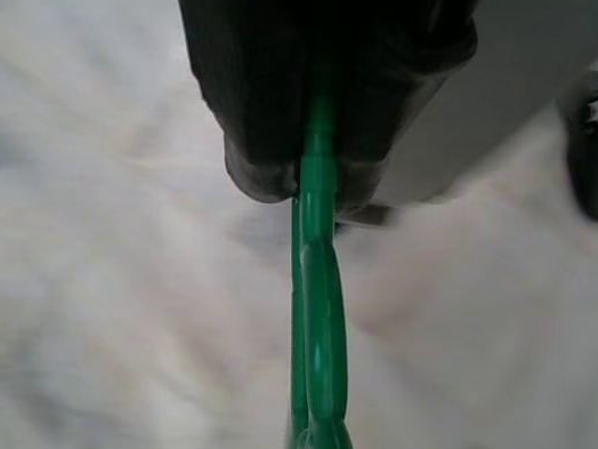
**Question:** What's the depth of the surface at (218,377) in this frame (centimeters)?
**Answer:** 58.6 centimeters

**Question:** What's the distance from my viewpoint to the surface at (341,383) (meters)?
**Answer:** 0.064 meters

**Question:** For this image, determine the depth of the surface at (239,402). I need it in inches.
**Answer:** 22.9 inches

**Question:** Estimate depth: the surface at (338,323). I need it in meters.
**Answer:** 0.065 meters

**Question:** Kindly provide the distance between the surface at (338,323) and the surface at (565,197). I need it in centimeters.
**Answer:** 62.5 centimeters

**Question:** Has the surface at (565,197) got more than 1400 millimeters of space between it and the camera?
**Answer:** no

